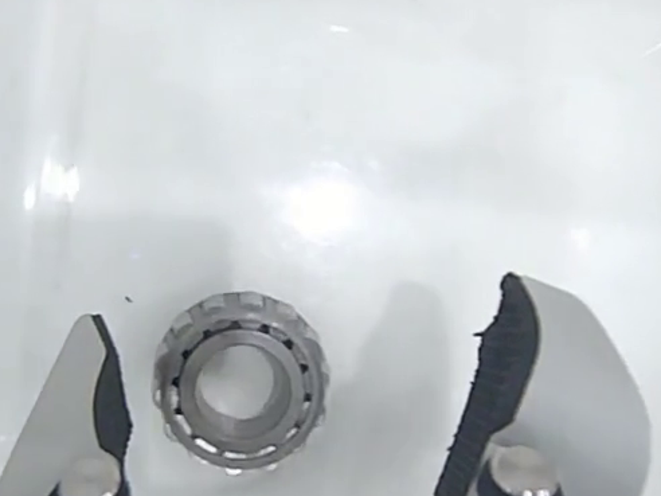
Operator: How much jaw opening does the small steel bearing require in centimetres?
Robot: Approximately 3.5 centimeters
